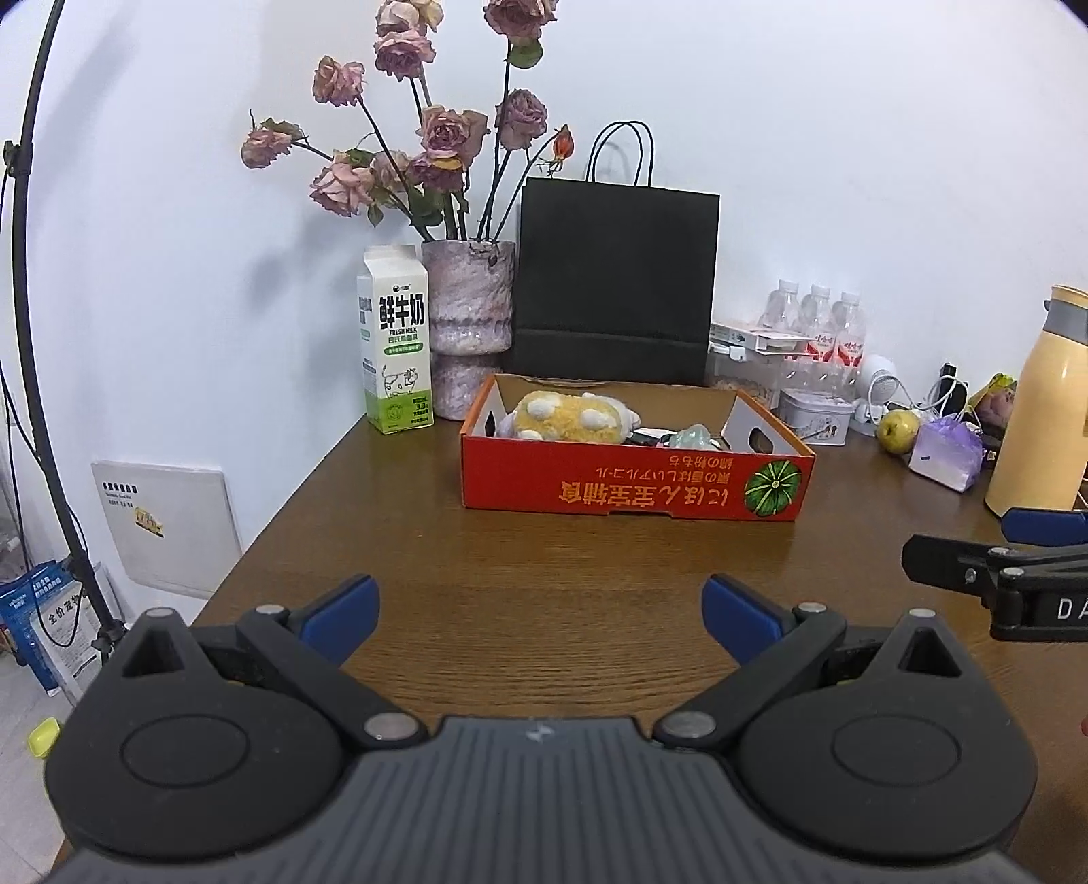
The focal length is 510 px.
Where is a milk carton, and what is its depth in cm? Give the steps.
Location: (396, 341)
Edge pixels: (361, 340), (429, 338)
Apparent size = √((429 − 361)² + (340 − 338)²) = 68 px
True size ≈ 8.5 cm
Depth = focal length × true size ÷ apparent size = 510 × 8.5 ÷ 68 = 63.8 cm
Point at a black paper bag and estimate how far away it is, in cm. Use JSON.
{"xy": [616, 279], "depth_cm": 61.4}
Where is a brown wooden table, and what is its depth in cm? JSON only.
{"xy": [545, 565], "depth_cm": 38.4}
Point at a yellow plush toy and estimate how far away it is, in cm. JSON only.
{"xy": [565, 417], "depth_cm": 46.0}
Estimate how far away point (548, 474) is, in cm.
43.9
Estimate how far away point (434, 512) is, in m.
0.453
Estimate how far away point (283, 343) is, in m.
0.748
